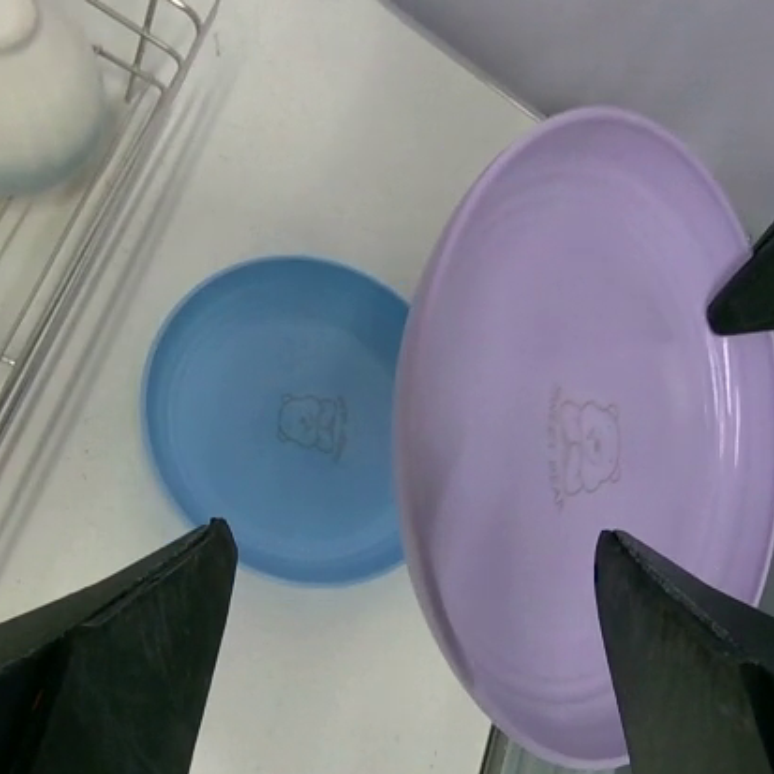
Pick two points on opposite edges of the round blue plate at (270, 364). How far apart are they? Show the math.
True size ~ 19.1 cm
Opposite edges: (269, 574), (278, 258)
Size in the image = sqrt((278 - 269)**2 + (574 - 258)**2) = 316 px
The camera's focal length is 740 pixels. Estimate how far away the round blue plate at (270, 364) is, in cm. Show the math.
Distance = focal length * true size / size in the image = 740 * 19.1 / 316 = 44.7 cm
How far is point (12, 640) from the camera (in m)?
0.087
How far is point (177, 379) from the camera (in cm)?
41.8
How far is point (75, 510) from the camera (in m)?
0.379
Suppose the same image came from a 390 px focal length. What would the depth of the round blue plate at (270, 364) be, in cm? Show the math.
Distance = focal length * true size / size in the image = 390 * 19.1 / 316 = 23.6 cm
